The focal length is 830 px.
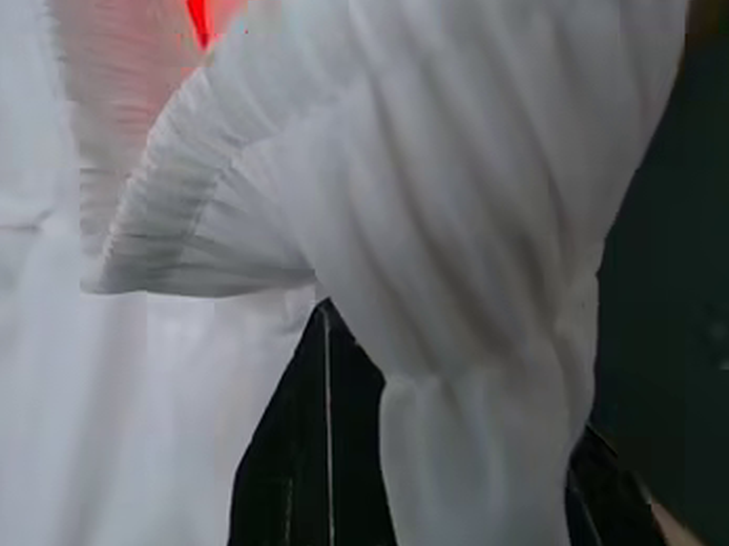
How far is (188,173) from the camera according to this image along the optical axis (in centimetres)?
6.6

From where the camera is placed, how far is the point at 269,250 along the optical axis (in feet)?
0.23

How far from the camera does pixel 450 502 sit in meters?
0.06

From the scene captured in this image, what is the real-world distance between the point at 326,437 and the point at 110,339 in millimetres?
173

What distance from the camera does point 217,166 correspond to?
66 millimetres

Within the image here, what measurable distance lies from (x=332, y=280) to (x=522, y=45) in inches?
1.01

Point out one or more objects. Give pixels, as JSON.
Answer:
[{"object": "ribbed waistband", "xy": [456, 143]}]

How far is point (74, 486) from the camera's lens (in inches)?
8.63

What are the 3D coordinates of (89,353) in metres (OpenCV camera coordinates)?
(-0.076, 0.022, 0.228)

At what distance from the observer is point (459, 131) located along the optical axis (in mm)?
67

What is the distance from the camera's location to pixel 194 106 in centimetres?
6.5

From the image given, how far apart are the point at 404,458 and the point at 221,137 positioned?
0.03m

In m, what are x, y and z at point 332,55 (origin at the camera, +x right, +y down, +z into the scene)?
(-0.003, -0.018, 0.067)

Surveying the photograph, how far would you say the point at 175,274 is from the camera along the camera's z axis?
75mm
